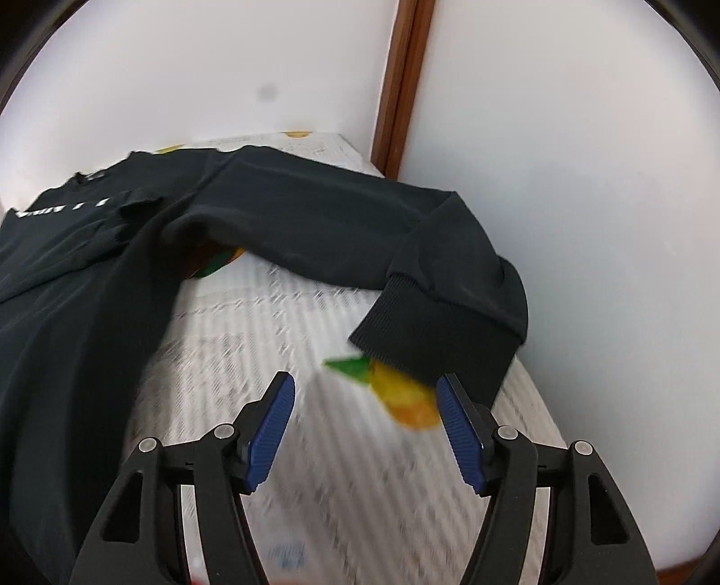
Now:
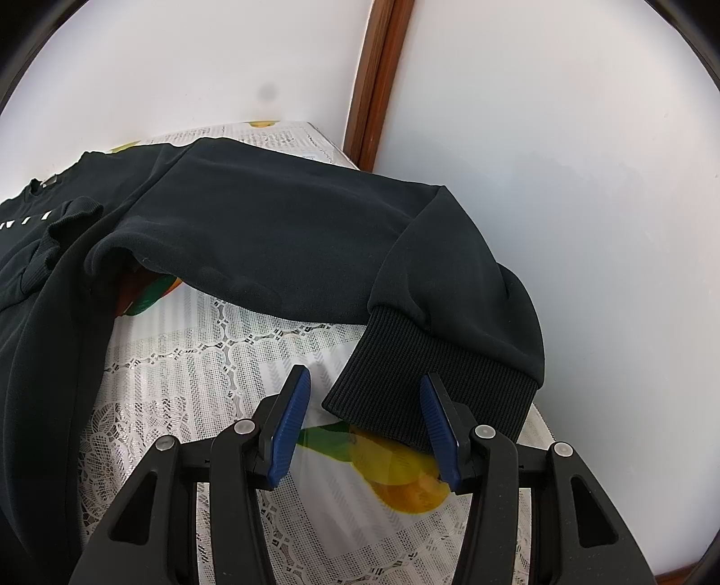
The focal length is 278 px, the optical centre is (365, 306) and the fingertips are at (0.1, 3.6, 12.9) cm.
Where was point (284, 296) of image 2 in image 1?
[324, 266]
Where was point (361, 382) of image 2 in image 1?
[379, 328]
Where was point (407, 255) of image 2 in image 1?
[419, 240]
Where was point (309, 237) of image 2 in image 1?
[344, 227]
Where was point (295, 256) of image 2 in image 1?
[333, 239]
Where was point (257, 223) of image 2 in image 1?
[303, 214]
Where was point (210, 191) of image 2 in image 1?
[263, 189]
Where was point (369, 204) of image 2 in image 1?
[392, 204]
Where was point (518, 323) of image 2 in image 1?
[507, 294]
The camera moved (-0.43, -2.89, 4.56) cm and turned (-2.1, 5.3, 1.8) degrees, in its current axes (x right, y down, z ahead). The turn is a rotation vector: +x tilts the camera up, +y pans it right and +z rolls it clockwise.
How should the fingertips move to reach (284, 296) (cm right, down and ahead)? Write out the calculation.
Same point in image 1: (324, 266)
Lens distortion: small
Corrected for the turn = (324, 266) rotated by (2.1, -5.3, -1.8) degrees = (296, 256)
Parallax in y = 256 - 296 = -40 px
Pixels from centre = 256 - 306 = -50 px
Depth = (focal length × move down - pixels from centre × move ahead) / parallax = (278 × (-2.89) - (-50) × 4.56) / (-40) = (-803.42 - (-228)) / (-40) = -575.42 / (-40) = 14.4 cm
Right of the camera = (x - centre x) × depth / focal length = (284 - 365) × 14.4 / 278 = -4.2 cm
Down from the camera = (y - centre y) × depth / focal length = (296 - 306) × 14.4 / 278 = -0.5 cm
From the fingertips = (right, down, depth) - fingertips = (-4.2, -0.5, 14.4) - (0.1, 3.6, 12.9) = (-4.3, -4.1, 1.5) cm
Between the fingers? no
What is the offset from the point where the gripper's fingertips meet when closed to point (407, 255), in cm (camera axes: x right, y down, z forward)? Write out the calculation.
Same point in image 1: (419, 240)
Lens distortion: too large to triangulate
Depth by eye ≈ 15.0 cm
Right of the camera = (x - centre x) × depth / focal length = (407 - 365) × 15.0 / 278 = 2.3 cm
Down from the camera = (y - centre y) × depth / focal length = (255 - 306) × 15.0 / 278 = -2.8 cm
From the fingertips = (right, down, depth) - fingertips = (2.3, -2.8, 15.0) - (0.1, 3.6, 12.9) = (2.2, -6.4, 2.1) cm
Between the fingers? no
